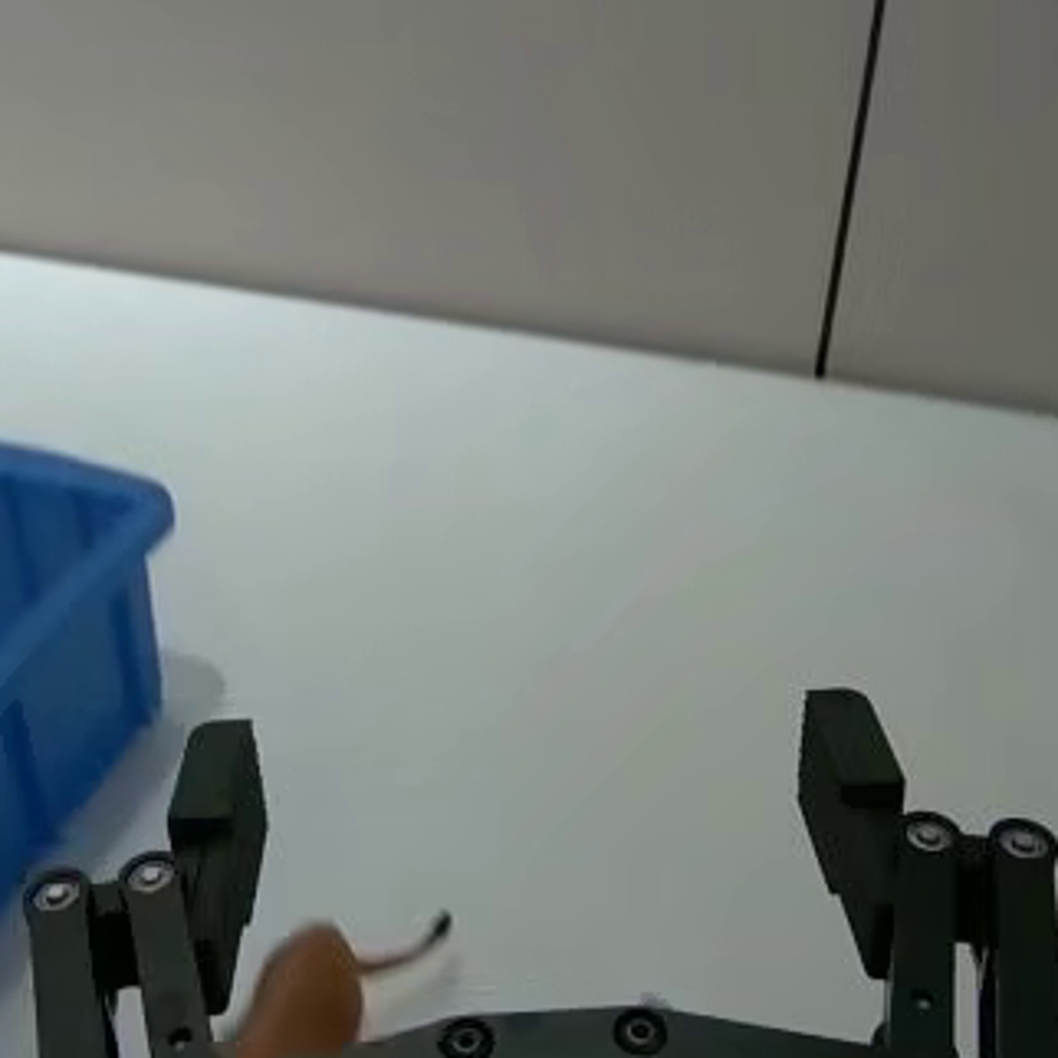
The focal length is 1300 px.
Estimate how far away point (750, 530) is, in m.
0.463
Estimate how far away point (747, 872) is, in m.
0.334
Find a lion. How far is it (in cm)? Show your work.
Pixel: (310, 1007)
Opposite edges: (286, 940), (363, 1017)
Span in the image = √((363 - 286)² + (1017 - 940)²) = 109 px
Physical span ≈ 2.2 cm
Depth = focal length × physical span / span in the image = 1300 × 2.2 / 109 = 26.2 cm
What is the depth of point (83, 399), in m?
0.533
